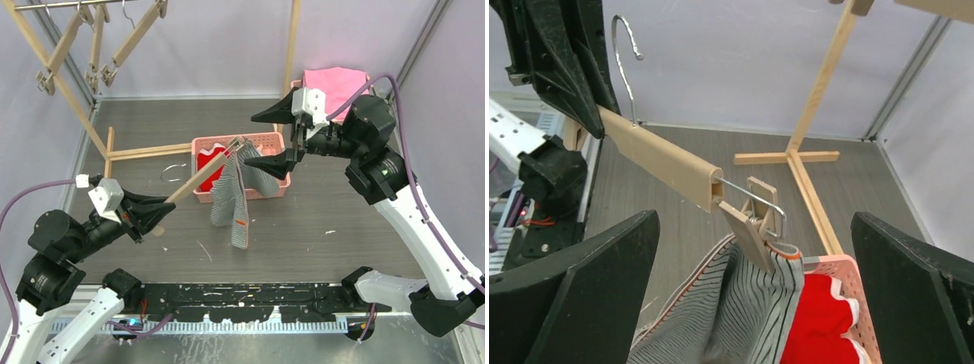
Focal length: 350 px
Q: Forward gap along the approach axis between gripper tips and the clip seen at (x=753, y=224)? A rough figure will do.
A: 14 millimetres
